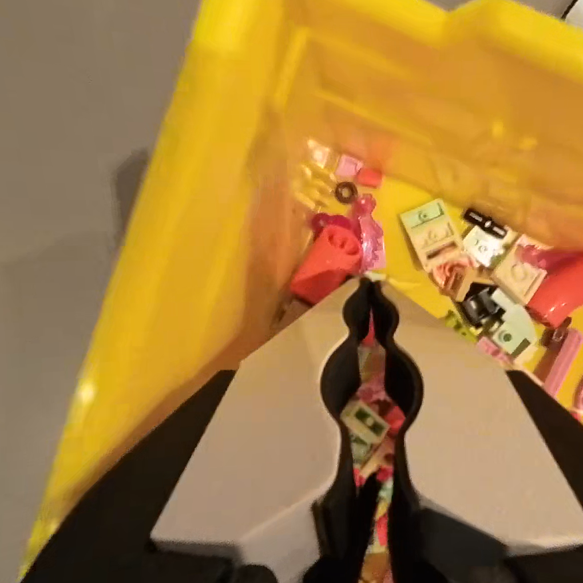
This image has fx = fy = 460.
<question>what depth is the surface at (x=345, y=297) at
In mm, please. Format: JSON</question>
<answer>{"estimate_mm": 119}</answer>
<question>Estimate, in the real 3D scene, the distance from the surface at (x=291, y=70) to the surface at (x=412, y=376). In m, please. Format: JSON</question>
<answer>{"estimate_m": 0.064}</answer>
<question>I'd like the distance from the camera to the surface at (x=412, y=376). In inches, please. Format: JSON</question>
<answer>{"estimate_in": 3.7}</answer>
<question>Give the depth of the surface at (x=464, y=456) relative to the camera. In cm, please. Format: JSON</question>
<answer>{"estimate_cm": 7.1}</answer>
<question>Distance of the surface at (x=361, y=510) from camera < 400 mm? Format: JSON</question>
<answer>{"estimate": true}</answer>
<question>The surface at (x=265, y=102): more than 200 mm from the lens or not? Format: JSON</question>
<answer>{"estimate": false}</answer>
